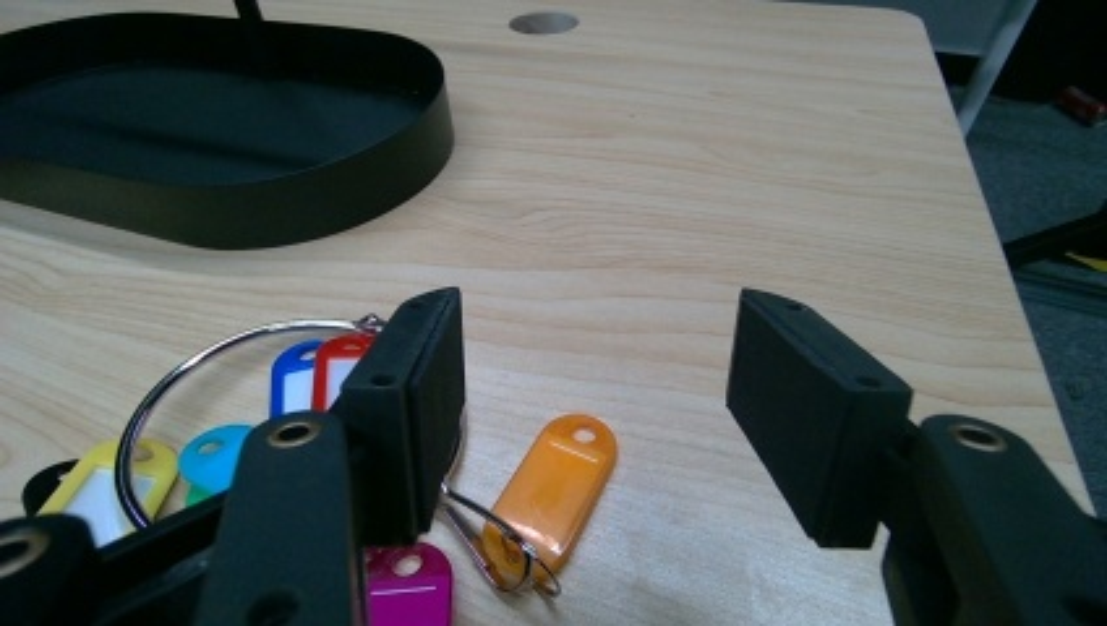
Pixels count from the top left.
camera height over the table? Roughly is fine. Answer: approx. 5 inches
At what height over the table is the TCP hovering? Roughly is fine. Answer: approx. 2 inches
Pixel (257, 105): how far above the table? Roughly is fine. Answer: approx. 0 inches
